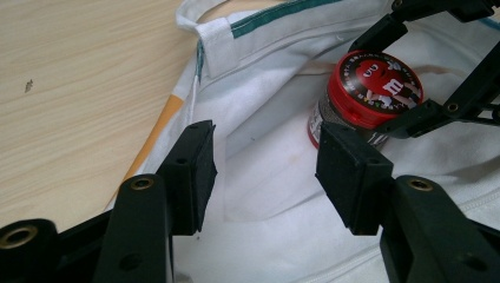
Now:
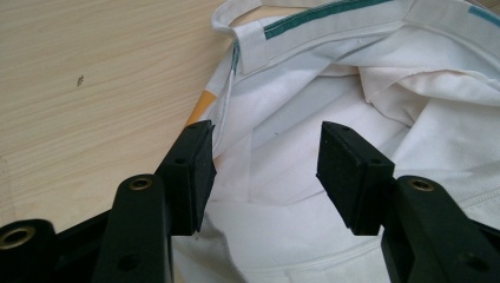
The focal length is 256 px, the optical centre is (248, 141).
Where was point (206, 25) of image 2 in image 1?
[172, 21]
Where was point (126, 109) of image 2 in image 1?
[84, 117]
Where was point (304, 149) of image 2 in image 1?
[283, 155]
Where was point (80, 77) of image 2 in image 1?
[29, 81]
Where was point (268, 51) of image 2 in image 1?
[237, 51]
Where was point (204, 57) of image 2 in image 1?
[172, 56]
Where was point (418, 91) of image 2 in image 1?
hidden
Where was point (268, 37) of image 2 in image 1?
[236, 35]
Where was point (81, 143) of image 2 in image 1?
[31, 159]
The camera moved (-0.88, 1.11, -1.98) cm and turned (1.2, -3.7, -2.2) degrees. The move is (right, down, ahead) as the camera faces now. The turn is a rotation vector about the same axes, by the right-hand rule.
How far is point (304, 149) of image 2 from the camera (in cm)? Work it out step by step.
In image 1: (283, 155)
Lens distortion: small
Corrected for the turn = (283, 155) rotated by (-1.2, 3.7, 2.2) degrees = (299, 162)
Shift in y = 162 - 149 = 13 px
Pixels from centre = 162 - 141 = 21 px
Depth = (focal length · move down - pixels from centre · move ahead) / shift = (256 · 1.11 - 21 · (-1.98)) / 13 = (284.16 - (-41.58)) / 13 = 325.74 / 13 = 25.1 cm
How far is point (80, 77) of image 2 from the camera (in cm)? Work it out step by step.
In image 1: (29, 81)
Lens distortion: small
Corrected for the turn = (29, 81) rotated by (-1.2, 3.7, 2.2) degrees = (59, 82)
Shift in x = 59 - 80 = -21 px
Pixels from centre = 59 - 248 = -189 px
Depth = (focal length · move right - pixels from centre · move ahead) / shift = (256 · (-0.88) - (-189) · (-1.98)) / (-21) = (-225.28 - 374.22) / (-21) = -599.5 / (-21) = 28.5 cm
